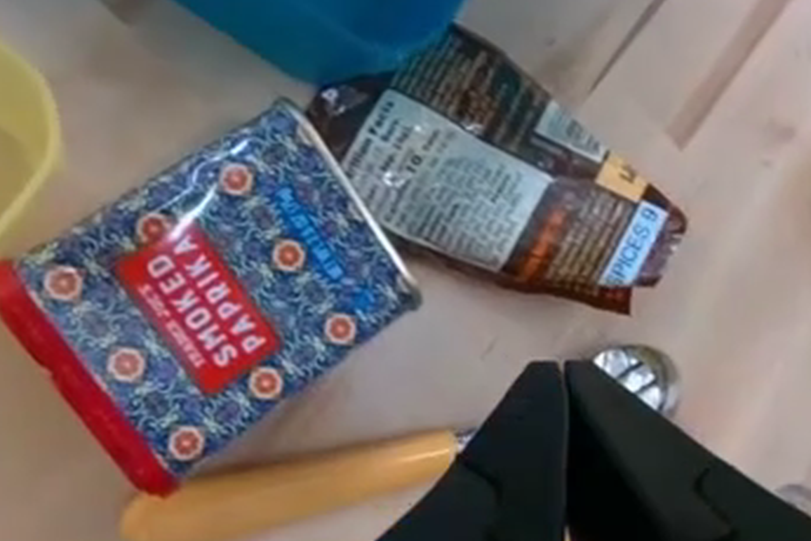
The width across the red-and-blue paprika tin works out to 8 centimetres.
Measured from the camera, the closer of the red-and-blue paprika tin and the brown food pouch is the red-and-blue paprika tin.
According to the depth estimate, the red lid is 16 centimetres from the camera.
